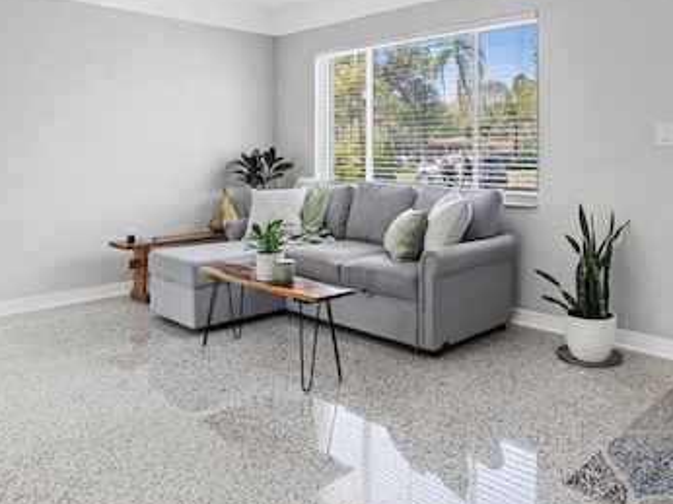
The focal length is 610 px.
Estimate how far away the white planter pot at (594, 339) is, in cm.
333.6
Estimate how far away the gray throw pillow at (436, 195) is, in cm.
439.1
